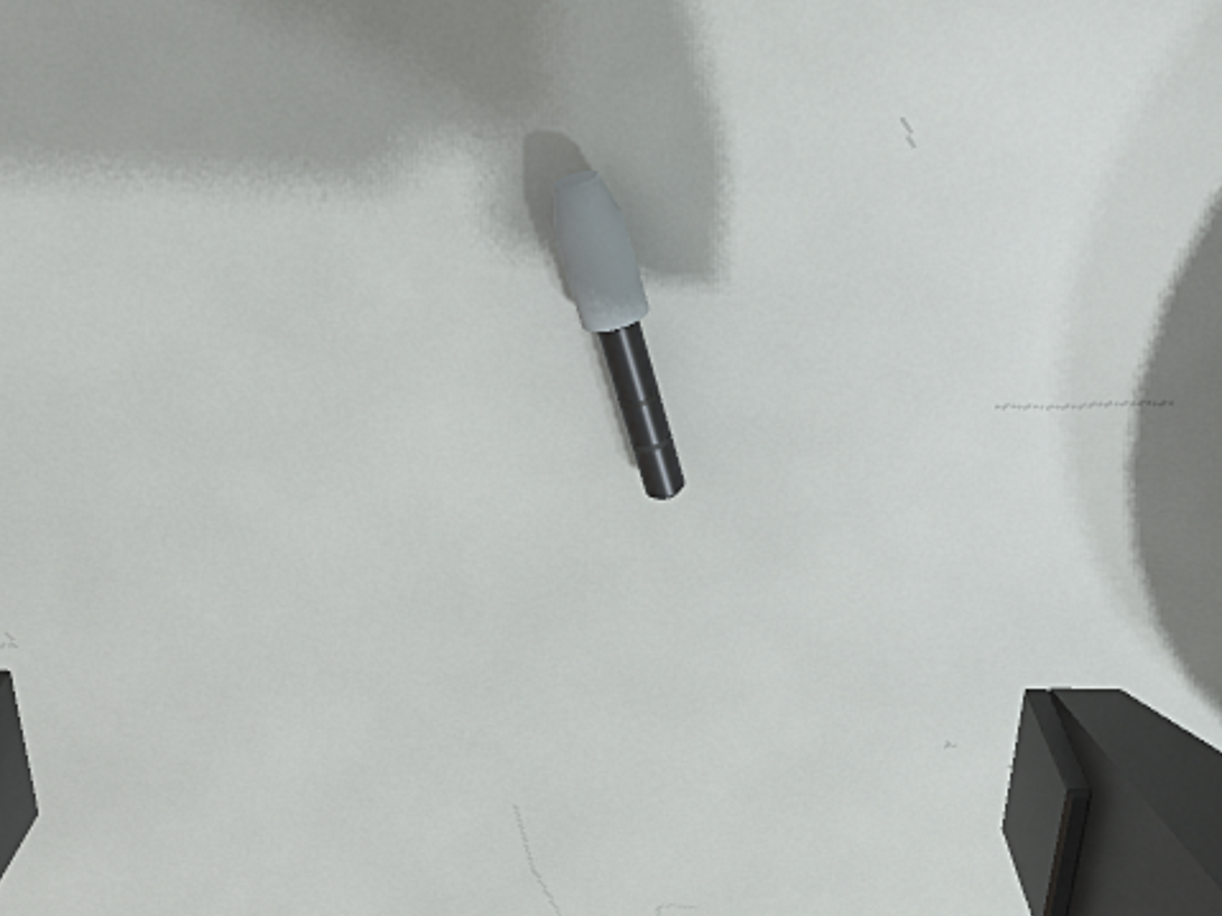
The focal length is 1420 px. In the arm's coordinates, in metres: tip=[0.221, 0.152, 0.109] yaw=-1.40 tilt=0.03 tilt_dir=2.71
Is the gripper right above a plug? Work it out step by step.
Plug: pixel (618, 317)
Where the gripper would land: (575, 396)
Gap right in the picture: about 0.006 m
Gap up in the picture: about 0.017 m
Picture right, in the arm's axes = (cos(yaw), sin(yaw)) = (cos(-1.40), sin(-1.40)) = (0.170, -0.985)
Picture up, in the arm's axes = (-sin(yaw), cos(yaw)) = (0.985, 0.170)
Move = gap right * picture right + gap up * picture up = 0.006 * (0.170, -0.985) + 0.017 * (0.985, 0.170) = (0.018, -0.003) m
New position = tip + move = (0.221, 0.152) + (0.018, -0.003) = (0.239, 0.149) m
Distance to move = sqrt(0.018^2 + (-0.003)^2) = 0.018 m
Lined up (within 0.02 m)? 0.018 < 0.02, so yes
